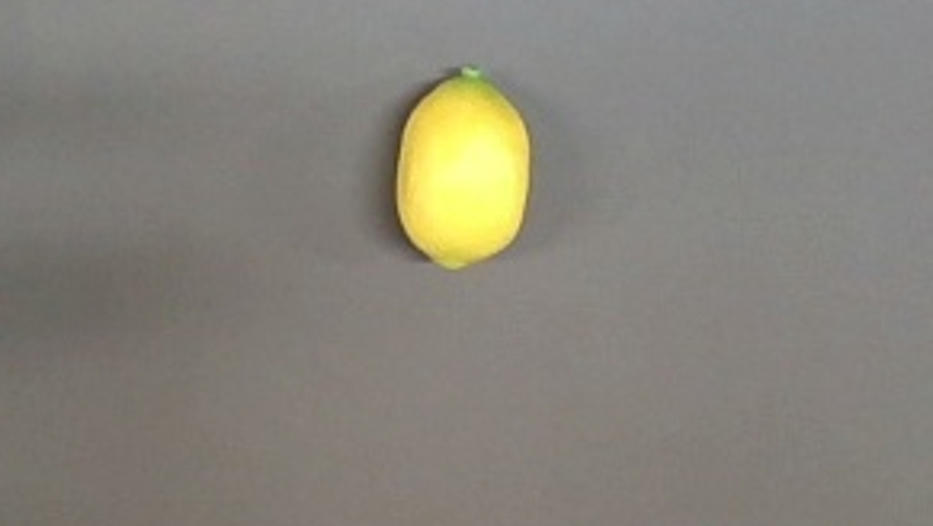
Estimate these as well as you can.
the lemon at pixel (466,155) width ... 6 cm.
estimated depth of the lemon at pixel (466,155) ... 56 cm.
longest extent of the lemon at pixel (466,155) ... 9 cm.
